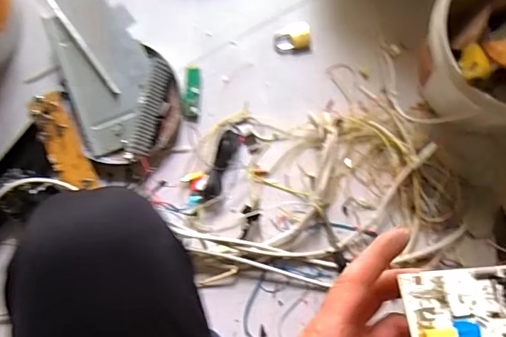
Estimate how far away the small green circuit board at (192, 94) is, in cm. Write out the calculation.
Edge pixels: (194, 66), (189, 121)
True span ≈ 9.1 cm
Span in the image = √((194 − 189)² + (121 − 66)²) = 55 px
Focal length ≈ 470 px
Depth = focal length × true span / span in the image = 470 × 9.1 / 55 = 77.8 cm
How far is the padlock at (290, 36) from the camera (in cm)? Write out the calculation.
Edge pixels: (273, 38), (311, 38)
True span ≈ 6.2 cm
Span in the image = 311 − 273 = 38 px
Depth = focal length × true span / span in the image = 470 × 6.2 / 38 = 76.7 cm
